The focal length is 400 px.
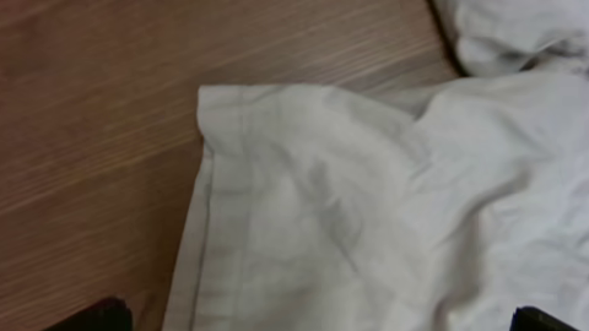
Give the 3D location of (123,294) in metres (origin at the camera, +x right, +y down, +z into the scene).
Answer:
(-0.121, 0.092, 0.287)

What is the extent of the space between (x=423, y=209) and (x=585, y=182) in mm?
131

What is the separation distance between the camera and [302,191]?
11.41 inches

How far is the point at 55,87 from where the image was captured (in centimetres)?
29.2

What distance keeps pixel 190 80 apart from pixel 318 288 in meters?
0.18

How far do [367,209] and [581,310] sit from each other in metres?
0.19

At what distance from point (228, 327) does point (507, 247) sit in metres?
0.22

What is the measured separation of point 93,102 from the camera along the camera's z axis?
0.29m

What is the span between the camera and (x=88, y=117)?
29.1cm

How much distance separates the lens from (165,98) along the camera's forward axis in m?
0.29

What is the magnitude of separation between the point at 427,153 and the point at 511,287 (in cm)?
12.1

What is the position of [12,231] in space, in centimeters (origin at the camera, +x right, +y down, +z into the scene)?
(-19.5, 4.6, 28.8)

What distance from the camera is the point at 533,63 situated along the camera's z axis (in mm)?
294

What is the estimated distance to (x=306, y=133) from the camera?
291 millimetres

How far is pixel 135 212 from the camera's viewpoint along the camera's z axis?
289 millimetres

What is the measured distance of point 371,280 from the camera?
28.8cm

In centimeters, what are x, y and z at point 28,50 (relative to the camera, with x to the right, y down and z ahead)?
(-18.4, -8.0, 29.3)

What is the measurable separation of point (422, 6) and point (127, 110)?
228mm
